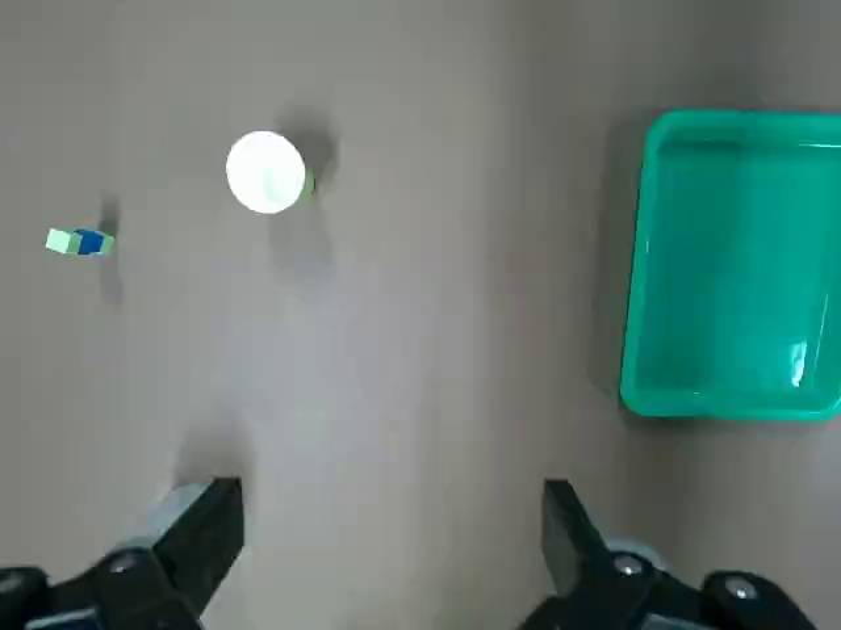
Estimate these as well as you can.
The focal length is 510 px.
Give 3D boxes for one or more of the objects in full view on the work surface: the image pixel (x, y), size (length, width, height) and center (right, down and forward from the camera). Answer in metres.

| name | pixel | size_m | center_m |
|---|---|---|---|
| green and blue block | [78, 242] | [0.025, 0.025, 0.075] | [-0.362, -0.078, 0.548] |

